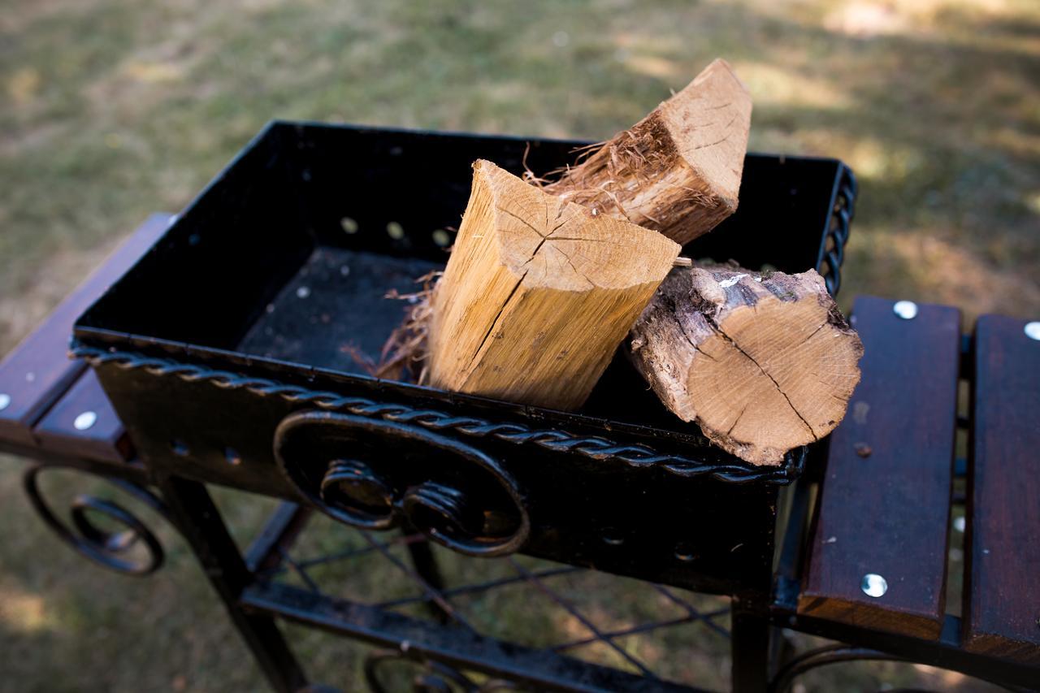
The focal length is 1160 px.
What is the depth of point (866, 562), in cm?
81.2
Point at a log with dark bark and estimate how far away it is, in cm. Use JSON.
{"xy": [747, 358], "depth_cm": 69.4}
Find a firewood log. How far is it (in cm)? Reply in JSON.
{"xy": [537, 293], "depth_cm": 70.9}
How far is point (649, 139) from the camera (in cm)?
80.7
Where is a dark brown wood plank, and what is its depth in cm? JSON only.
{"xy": [888, 478], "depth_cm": 86.8}
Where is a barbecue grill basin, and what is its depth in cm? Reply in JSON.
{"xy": [405, 447], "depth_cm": 82.2}
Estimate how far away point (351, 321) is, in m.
1.134
